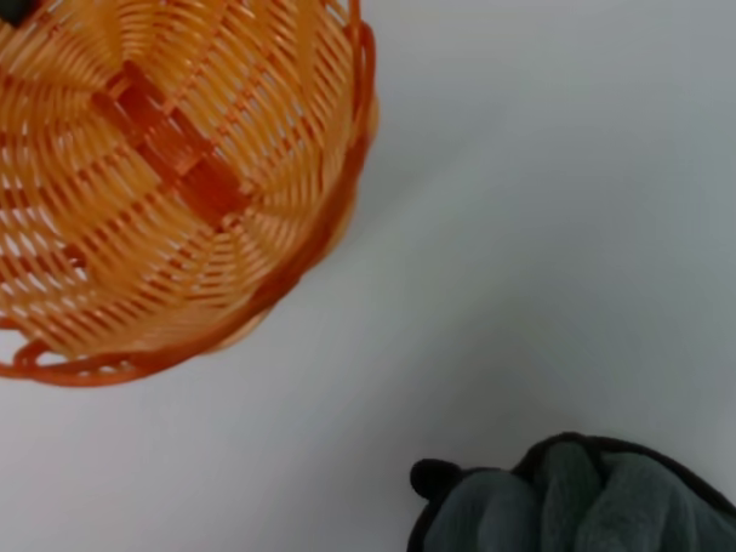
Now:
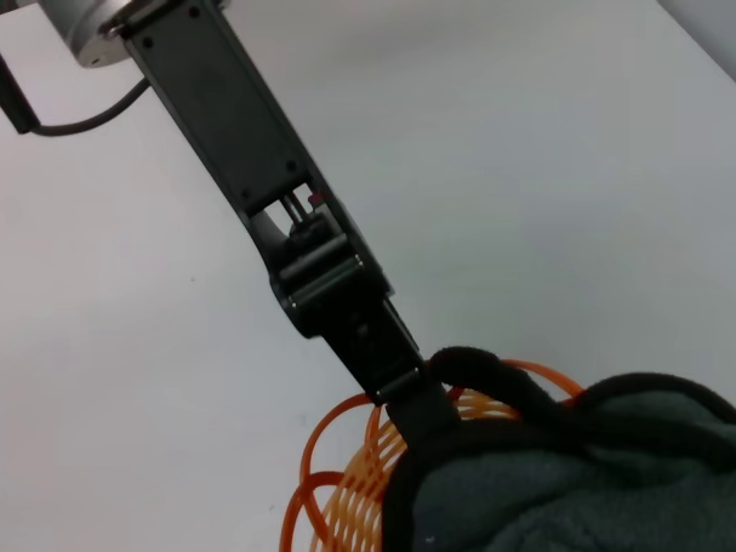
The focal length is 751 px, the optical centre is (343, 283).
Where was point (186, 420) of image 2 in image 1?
out of view
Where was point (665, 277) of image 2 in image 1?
out of view
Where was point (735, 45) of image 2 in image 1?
out of view
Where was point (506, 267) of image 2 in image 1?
out of view
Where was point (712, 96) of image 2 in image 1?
out of view
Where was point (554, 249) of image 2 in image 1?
out of view
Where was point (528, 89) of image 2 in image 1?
out of view
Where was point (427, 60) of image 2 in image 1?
out of view
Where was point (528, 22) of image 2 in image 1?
out of view
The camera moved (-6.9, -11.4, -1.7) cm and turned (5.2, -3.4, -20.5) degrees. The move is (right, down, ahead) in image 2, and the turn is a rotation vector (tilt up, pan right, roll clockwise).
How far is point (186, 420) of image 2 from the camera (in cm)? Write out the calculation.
Same point in image 1: out of view, so can't triangulate
Depth by eye ≈ 35.1 cm
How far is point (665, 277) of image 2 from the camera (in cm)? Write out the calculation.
Same point in image 1: out of view, so can't triangulate
Depth by eye ≈ 37.3 cm
